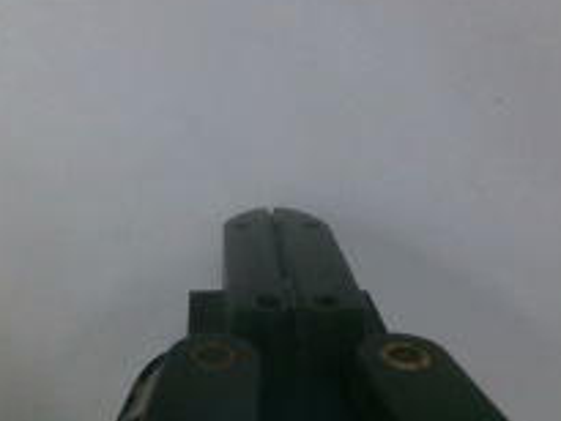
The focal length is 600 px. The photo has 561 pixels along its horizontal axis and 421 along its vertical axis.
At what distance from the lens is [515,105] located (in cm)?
11.8

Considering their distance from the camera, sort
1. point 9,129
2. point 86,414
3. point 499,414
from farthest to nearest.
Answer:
point 9,129
point 86,414
point 499,414

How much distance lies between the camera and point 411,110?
0.391 ft

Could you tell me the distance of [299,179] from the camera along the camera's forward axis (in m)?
0.116

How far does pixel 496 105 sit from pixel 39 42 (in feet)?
0.320

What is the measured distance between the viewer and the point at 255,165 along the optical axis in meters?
0.118

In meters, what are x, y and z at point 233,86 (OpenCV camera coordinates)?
(-0.010, -0.026, 0.123)

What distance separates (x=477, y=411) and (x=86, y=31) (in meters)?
0.111

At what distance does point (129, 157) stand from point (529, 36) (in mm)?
82

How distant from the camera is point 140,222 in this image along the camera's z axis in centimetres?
11.6

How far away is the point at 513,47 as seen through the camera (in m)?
0.121

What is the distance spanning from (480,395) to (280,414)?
2.5cm

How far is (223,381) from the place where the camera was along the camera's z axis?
0.067 meters

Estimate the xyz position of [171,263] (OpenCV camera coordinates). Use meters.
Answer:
(-0.021, 0.010, 0.113)

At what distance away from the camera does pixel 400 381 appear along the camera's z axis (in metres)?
0.068

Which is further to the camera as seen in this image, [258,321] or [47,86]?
[47,86]

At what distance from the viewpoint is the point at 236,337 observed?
0.075m

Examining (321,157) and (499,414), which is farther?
(321,157)

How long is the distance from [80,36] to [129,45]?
0.012m

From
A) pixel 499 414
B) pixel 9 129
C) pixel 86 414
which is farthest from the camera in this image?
pixel 9 129

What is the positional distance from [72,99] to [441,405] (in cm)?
9.8

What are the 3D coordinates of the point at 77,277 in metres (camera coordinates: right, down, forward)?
(-0.040, 0.013, 0.114)
